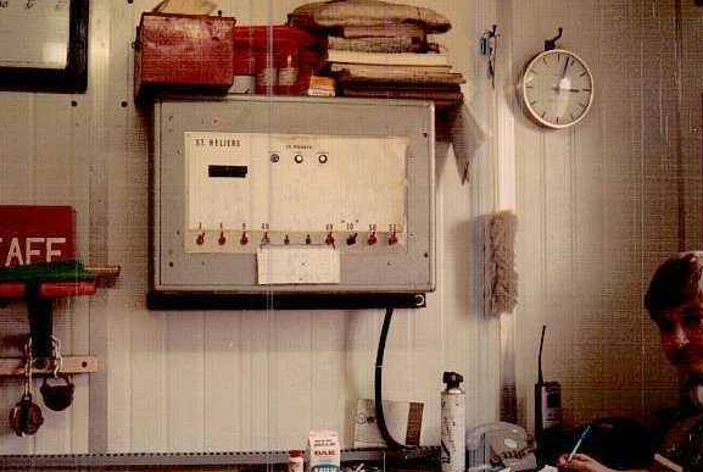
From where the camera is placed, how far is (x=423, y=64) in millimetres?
2754

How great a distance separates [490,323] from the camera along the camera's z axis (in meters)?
3.09

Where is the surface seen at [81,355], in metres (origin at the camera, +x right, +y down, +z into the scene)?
(-0.87, 0.38, 2.77)

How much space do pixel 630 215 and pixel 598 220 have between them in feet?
0.40

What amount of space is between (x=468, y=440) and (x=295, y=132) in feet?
3.81

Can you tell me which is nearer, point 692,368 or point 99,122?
point 692,368

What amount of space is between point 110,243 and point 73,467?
728 mm

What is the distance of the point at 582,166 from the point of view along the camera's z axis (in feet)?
10.5

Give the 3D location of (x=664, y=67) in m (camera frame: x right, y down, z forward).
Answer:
(1.15, -0.62, 3.27)

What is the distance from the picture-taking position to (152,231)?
2.66 metres

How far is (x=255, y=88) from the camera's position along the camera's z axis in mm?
2849

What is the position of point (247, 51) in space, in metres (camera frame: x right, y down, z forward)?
(-0.33, -0.59, 2.77)

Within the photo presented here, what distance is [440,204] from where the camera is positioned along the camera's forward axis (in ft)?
10.1

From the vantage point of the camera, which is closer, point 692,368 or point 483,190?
point 692,368

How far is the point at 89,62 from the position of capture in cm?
283

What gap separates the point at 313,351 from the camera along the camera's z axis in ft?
9.70

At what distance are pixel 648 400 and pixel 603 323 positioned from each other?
1.04 feet

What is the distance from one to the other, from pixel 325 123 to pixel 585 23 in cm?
111

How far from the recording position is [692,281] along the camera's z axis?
2.02m

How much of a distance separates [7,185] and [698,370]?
6.83 feet

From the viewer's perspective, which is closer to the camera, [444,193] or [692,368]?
[692,368]
